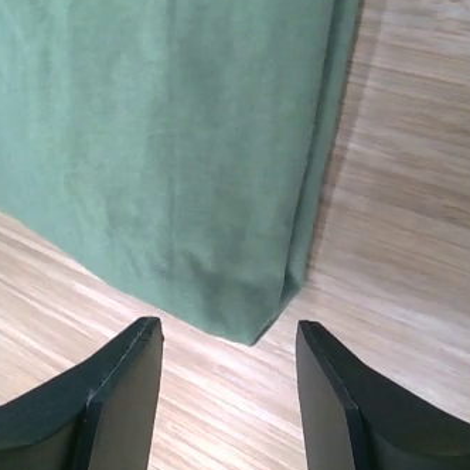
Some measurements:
Prompt: For alignment with the green cloth at [125, 85], would you move the gripper left or right? Tell me briefly.
Response: Relative to the gripper, the green cloth at [125, 85] is on the left.

Prompt: With 10 cm more along my pointing direction, would I still be short of the green cloth at [125, 85]?
Response: no

